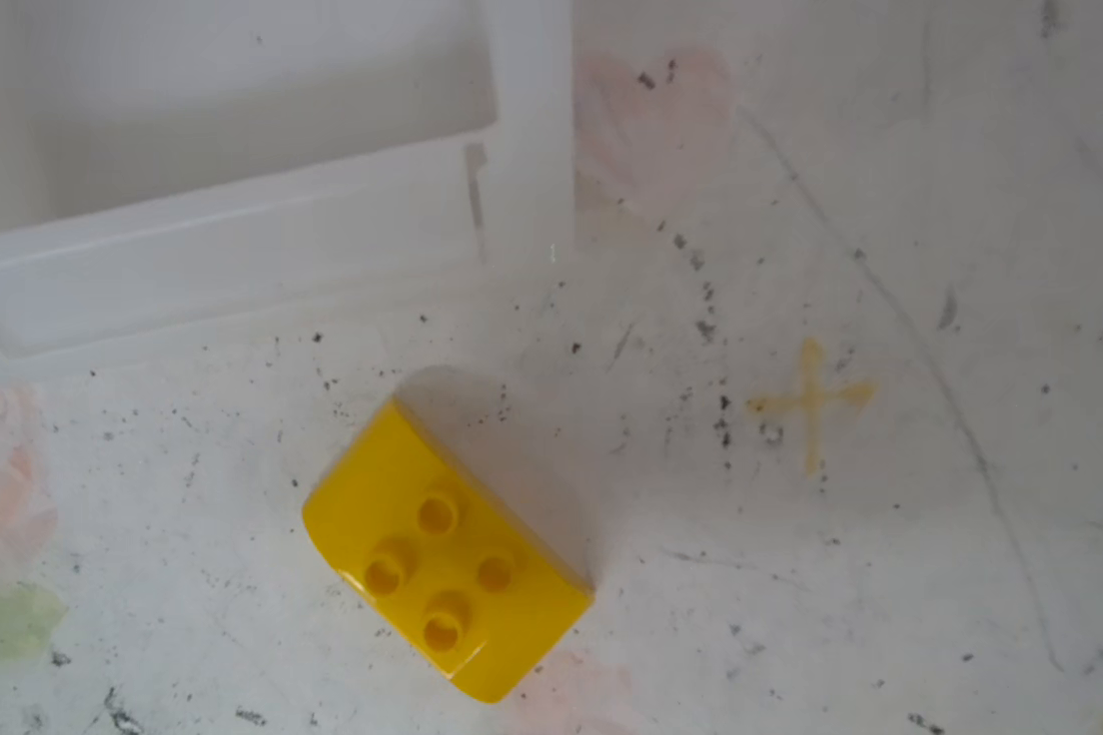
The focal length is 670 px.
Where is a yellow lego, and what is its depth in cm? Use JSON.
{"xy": [409, 528], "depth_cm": 13.8}
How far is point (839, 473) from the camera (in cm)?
14.7
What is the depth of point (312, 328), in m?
0.154
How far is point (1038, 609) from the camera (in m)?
0.147
